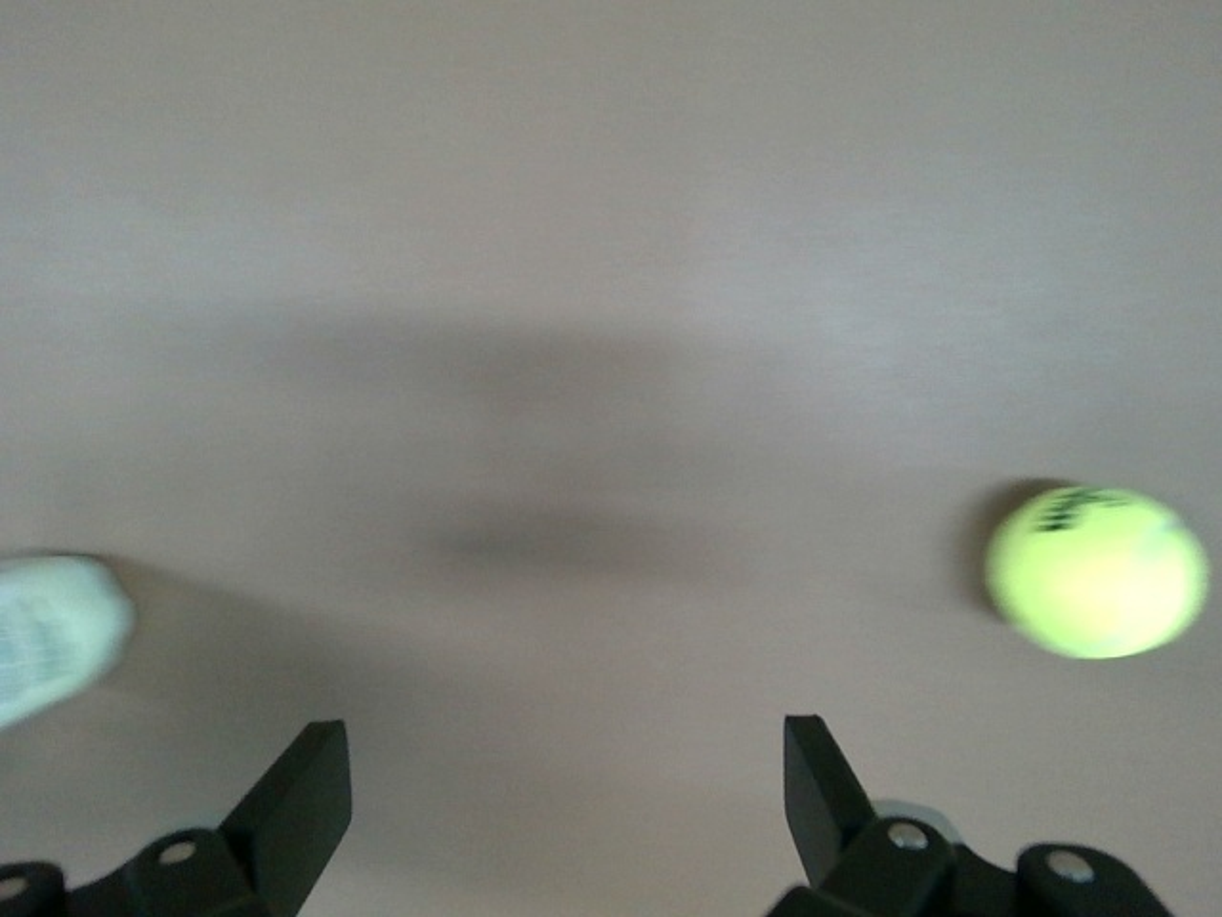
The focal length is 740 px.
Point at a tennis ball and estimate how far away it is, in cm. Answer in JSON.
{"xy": [1096, 572], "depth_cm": 27.0}
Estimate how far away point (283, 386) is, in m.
0.354
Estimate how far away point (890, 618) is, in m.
0.335
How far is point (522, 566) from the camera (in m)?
0.353
